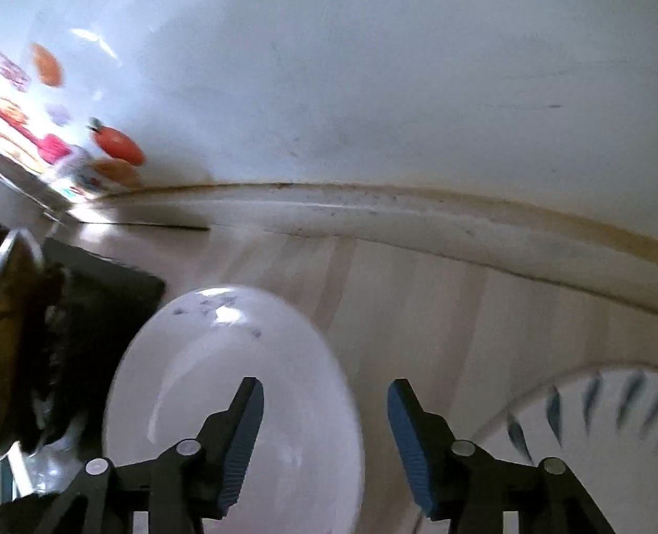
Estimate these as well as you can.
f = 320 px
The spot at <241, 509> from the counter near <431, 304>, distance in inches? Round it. 7 inches
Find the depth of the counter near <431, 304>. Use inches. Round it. 7 inches
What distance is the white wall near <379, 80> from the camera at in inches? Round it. 4 inches
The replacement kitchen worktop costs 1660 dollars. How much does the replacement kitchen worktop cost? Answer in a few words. 1660 dollars
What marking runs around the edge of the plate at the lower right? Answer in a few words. Dark leaf-shaped marks
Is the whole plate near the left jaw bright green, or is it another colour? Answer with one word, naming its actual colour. White
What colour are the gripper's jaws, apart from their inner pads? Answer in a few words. Black
